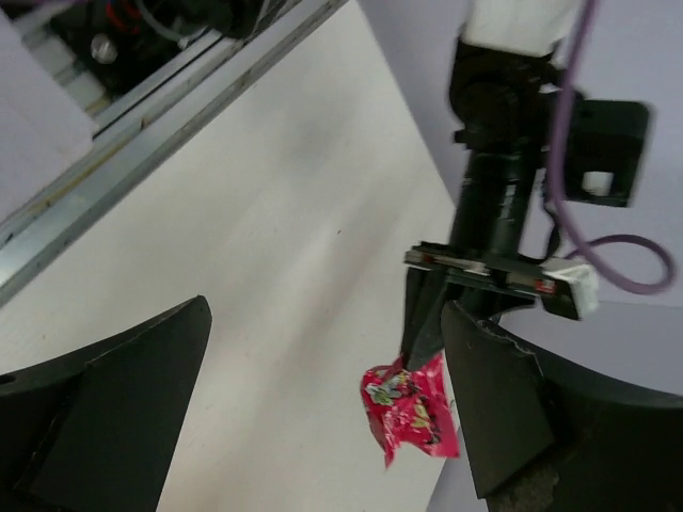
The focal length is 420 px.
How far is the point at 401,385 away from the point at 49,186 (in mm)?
309

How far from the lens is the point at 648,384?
694 mm

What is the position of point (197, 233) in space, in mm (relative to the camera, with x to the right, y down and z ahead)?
(-142, -29, 411)

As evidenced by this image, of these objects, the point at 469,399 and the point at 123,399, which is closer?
the point at 123,399

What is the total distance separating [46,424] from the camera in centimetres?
6.9

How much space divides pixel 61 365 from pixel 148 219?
31.9cm

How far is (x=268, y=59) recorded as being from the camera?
1.555 ft

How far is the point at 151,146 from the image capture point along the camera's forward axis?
1.249 ft

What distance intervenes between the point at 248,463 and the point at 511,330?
0.649 metres

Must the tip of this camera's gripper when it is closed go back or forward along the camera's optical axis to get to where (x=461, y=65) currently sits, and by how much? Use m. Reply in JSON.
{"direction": "forward", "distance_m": 0.115}

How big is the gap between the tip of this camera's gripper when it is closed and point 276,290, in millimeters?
340

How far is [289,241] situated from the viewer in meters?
0.493

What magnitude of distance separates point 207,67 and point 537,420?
0.448m

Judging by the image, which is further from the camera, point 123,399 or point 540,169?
point 540,169

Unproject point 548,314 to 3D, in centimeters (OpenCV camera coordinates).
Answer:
(43.5, 11.0, 87.7)

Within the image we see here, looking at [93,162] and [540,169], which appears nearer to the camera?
[540,169]

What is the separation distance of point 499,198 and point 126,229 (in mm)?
311

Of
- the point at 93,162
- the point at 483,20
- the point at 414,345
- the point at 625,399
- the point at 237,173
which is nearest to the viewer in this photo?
the point at 625,399

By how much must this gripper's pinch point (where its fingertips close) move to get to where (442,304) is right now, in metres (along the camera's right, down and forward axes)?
(0.081, 0.015, 0.161)

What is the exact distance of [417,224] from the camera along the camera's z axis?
682mm

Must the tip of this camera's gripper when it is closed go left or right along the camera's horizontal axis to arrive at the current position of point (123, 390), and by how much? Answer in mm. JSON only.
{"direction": "left", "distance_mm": 42}

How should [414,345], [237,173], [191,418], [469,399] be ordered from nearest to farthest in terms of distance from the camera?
[469,399] < [414,345] < [191,418] < [237,173]

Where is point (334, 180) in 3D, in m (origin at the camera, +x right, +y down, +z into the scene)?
(-0.010, -0.106, 0.544)

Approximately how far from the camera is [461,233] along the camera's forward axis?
0.327 meters

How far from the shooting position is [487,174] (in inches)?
12.41

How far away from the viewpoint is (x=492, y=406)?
10.2 centimetres

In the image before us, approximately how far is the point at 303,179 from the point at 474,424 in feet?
1.395
